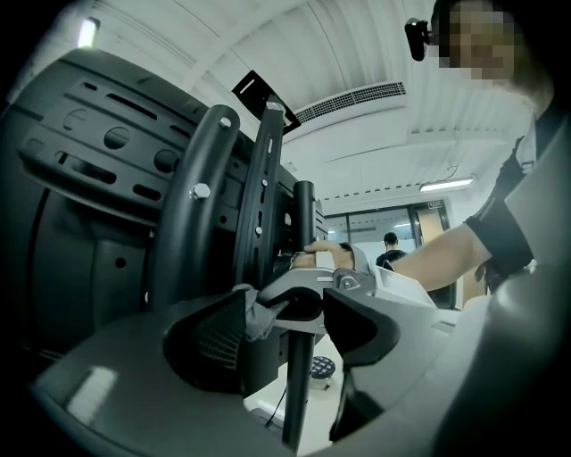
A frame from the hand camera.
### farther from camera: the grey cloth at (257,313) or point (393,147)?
point (393,147)

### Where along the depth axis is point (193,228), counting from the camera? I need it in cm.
approx. 9.6 cm

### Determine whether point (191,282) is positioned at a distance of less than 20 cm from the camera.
yes

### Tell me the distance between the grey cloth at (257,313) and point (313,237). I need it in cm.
approx. 17.9 cm

